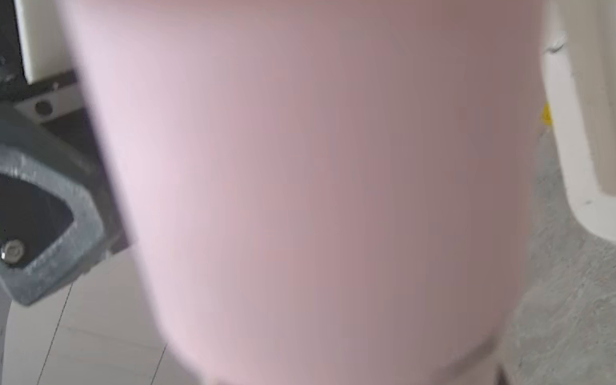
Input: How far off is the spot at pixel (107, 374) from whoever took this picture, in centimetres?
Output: Estimated at 74.9 cm.
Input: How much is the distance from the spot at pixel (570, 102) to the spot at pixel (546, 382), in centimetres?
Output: 37.8 cm
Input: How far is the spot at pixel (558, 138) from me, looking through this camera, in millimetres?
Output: 213 mm from the camera.
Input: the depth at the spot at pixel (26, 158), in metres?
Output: Roughly 0.196 m from the viewpoint.
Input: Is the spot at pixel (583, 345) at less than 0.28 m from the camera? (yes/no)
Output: No
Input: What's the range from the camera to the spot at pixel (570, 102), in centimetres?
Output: Close to 21.0 cm.
